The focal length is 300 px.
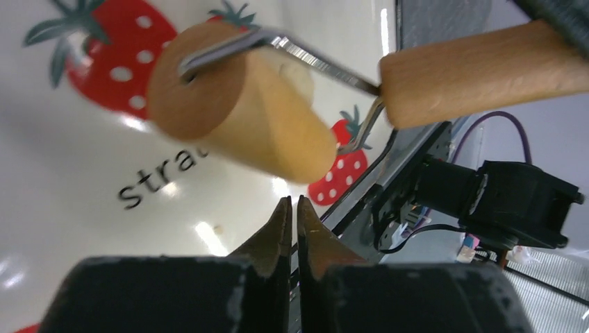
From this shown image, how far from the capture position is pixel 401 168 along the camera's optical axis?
36.0cm

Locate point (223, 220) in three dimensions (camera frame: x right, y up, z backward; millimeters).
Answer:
(-46, -32, -181)

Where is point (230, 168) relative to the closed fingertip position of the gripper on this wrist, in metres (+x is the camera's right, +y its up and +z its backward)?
(-0.038, 0.018, -0.025)

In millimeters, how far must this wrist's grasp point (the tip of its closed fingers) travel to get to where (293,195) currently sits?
73

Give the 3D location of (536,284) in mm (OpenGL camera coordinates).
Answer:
(1969, -966, -2474)

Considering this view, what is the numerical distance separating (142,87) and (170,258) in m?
0.115

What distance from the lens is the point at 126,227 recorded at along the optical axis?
0.139 metres

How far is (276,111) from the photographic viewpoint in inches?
3.87

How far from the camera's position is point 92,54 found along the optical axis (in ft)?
0.365

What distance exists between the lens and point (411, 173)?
0.365 meters

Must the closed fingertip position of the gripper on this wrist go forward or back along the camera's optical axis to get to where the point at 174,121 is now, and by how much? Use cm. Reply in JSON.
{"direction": "back", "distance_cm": 5.5}

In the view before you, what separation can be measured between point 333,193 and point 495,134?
0.526m

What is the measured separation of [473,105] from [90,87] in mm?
137

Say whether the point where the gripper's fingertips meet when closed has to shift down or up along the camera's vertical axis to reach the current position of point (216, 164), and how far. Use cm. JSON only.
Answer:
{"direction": "up", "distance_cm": 2.0}

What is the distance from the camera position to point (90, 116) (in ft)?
0.383

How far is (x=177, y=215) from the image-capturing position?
6.21 inches

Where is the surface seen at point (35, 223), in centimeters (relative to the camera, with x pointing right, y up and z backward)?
(-10.1, -2.1, -11.4)

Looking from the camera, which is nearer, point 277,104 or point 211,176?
point 277,104

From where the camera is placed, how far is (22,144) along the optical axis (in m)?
0.105

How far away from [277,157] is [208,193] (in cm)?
7.5

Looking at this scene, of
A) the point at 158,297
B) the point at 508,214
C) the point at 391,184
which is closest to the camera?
the point at 158,297

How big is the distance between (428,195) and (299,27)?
0.879 feet

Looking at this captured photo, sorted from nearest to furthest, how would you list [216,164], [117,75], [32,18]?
[32,18]
[117,75]
[216,164]

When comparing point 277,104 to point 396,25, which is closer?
point 277,104

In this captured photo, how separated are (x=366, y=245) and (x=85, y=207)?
28.8 cm

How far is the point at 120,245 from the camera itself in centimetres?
14.0
